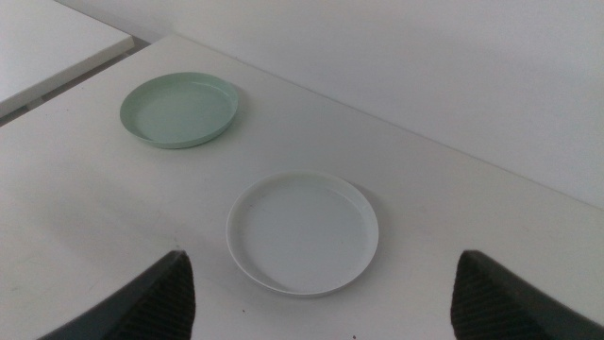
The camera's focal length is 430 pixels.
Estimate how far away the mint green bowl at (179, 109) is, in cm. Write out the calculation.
Real size ≈ 18.0 cm
Edges: (120, 110), (236, 110)
Size in pixels = 236 − 120 = 116 px
Depth = focal length × real size / size in pixels = 430 × 18.0 / 116 = 66.7 cm
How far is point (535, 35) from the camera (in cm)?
49.7
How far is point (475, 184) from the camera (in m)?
0.607
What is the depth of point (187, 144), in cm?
63.7
